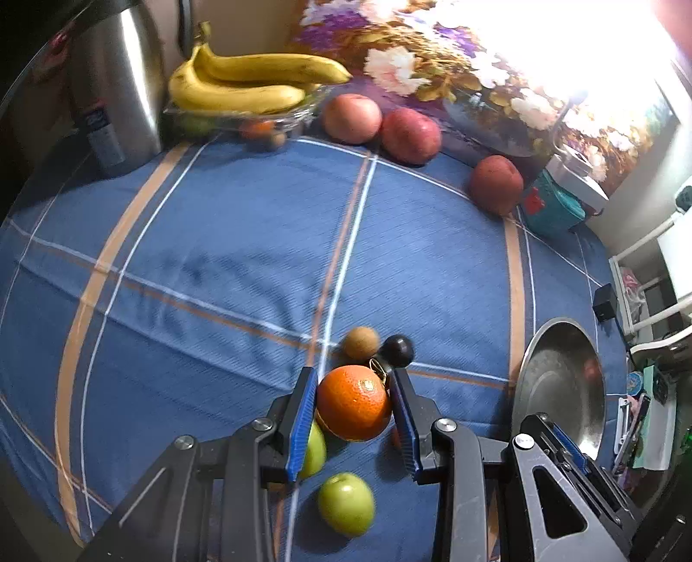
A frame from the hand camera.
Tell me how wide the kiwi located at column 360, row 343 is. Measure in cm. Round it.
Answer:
3 cm
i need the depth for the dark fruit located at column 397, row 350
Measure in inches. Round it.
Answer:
8 in
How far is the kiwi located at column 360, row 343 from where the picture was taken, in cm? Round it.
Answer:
19 cm
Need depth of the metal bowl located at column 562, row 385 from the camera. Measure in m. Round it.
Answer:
0.25 m
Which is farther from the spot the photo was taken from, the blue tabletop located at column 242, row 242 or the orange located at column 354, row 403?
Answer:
the blue tabletop
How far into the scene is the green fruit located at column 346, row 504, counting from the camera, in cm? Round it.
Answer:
14 cm
